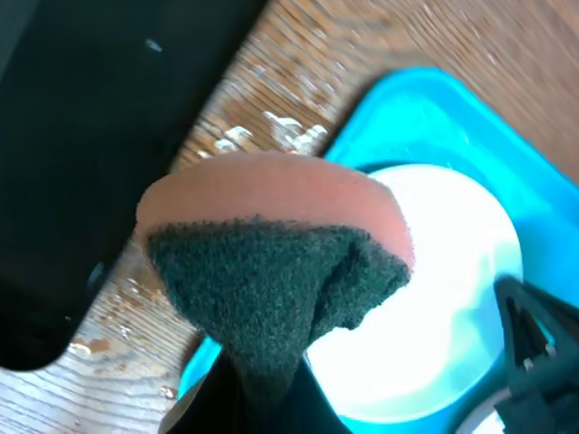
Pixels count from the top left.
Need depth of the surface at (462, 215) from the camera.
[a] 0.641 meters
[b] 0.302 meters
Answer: [b] 0.302 meters
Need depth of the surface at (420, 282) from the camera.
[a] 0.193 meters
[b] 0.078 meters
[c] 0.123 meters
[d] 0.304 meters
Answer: [d] 0.304 meters
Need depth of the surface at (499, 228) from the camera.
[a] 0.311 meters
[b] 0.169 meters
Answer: [a] 0.311 meters
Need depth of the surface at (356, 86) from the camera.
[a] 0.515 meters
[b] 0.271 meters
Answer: [b] 0.271 meters
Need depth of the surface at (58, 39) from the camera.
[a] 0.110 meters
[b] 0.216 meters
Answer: [b] 0.216 meters
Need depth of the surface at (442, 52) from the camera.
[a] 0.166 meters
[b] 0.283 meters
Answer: [b] 0.283 meters
